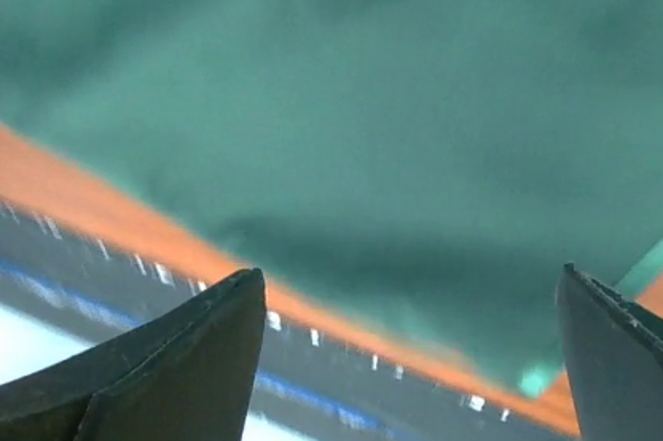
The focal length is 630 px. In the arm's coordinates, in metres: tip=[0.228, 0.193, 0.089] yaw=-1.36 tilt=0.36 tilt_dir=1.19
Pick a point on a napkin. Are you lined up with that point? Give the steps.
Napkin: at (372, 35)
Spot straight below the gripper: (481, 114)
Error right in the picture ≈ -0.038 m
Error up in the picture ≈ 0.022 m
Picture right, in the arm's axes = (cos(yaw), sin(yaw)) = (cos(-1.36), sin(-1.36)) = (0.209, -0.978)
Picture up, in the arm's axes = (-sin(yaw), cos(yaw)) = (0.978, 0.209)
Move = error right * picture right + error up * picture up = -0.038 * (0.209, -0.978) + 0.022 * (0.978, 0.209) = (0.014, 0.042) m
New position = tip + move = (0.228, 0.193) + (0.014, 0.042) = (0.242, 0.235) m
Distance to move = sqrt(0.014^2 + 0.042^2) = 0.044 m
Lined up (within 0.02 m)? 0.044 >= 0.02, so no
